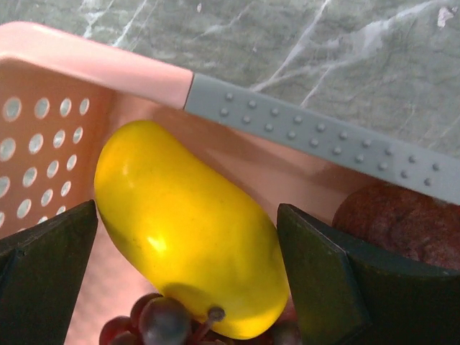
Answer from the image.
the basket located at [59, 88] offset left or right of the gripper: Left by 4.9 centimetres
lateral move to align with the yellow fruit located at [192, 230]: Right by 0.3 centimetres
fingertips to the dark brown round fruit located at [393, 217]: 8.8 centimetres
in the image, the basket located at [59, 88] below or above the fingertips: Above
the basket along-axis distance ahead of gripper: 2.1 centimetres
